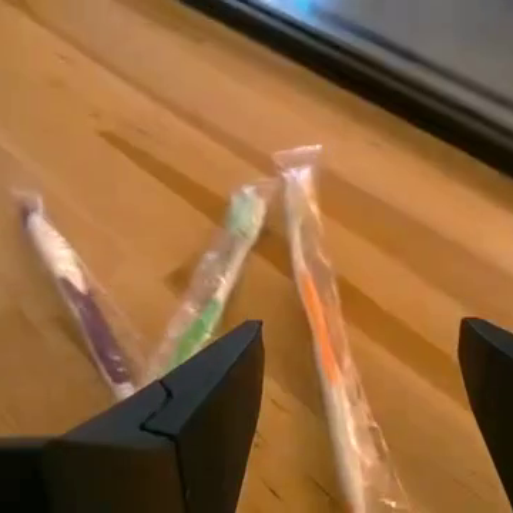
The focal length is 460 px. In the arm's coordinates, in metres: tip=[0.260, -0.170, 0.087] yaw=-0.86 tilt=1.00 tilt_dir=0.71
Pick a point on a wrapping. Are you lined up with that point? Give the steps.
Wrapping: pixel (375, 493)
Spot straight below the gripper: (352, 442)
Error right in the image ≈ 0.008 m
Error up in the image ≈ -0.018 m
Image right, in the arm's axes = (cos(yaw), sin(yaw)) = (cos(-0.86), sin(-0.86)) = (0.652, -0.758)
Image up, in the arm's axes = (-sin(yaw), cos(yaw)) = (0.758, 0.652)
Move = error right × image right + error up × image up = 0.008 × (0.652, -0.758) + (-0.018) × (0.758, 0.652) = (-0.008, -0.018) m
New position = tip + move = (0.260, -0.170) + (-0.008, -0.018) = (0.252, -0.188) m
Length of the move = √((-0.008)² + (-0.018)²) = 0.01970 m
Lined up (within 0.02 m)? 0.01970 < 0.02, so yes
